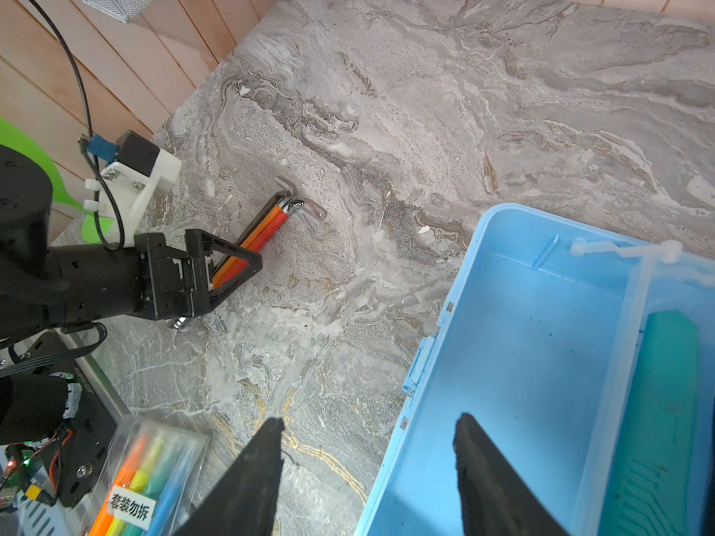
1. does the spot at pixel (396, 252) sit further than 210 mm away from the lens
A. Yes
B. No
A
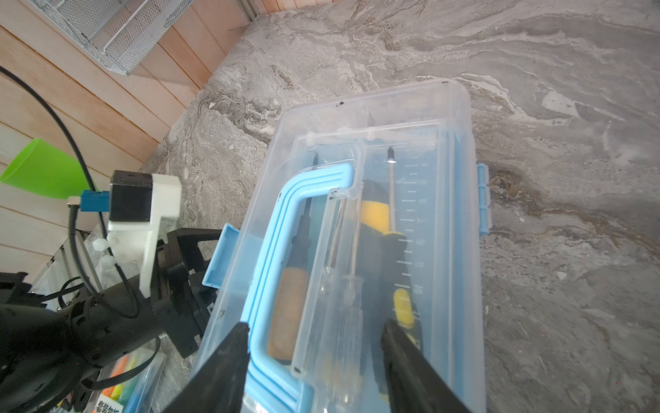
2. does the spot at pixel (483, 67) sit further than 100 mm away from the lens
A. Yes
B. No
A
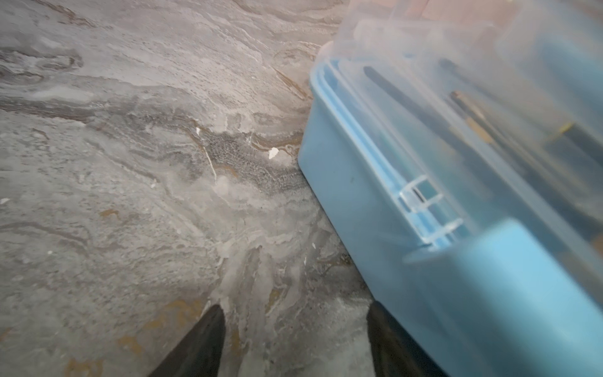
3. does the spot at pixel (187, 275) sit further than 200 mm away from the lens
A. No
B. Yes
A
